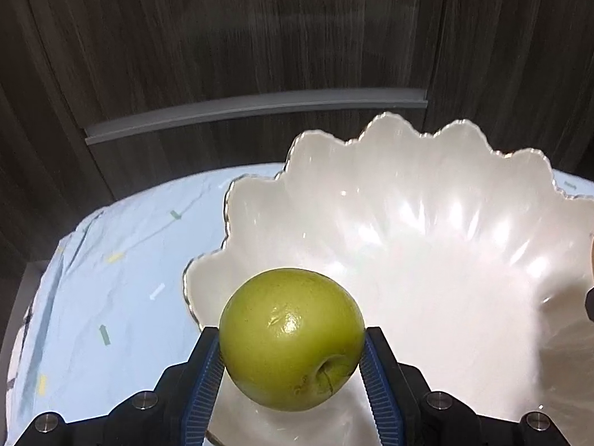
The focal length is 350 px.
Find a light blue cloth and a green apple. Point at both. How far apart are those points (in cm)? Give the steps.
Light blue cloth: pixel (112, 320), depth ≈ 21.7 cm
Green apple: pixel (290, 327), depth ≈ 9.5 cm
Gap in the image plane ≈ 12.9 cm
Depth gap = 21.7 − 9.5 = 12.2 cm
Straight-line distance = √(gap in the image plane² + depth gap²) = √(12.9² + 12.2²) = 17.8 cm
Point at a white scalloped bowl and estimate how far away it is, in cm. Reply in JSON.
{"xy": [456, 243], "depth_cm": 23.8}
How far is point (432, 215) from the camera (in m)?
0.24
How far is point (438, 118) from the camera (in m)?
0.53
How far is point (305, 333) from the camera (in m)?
0.10
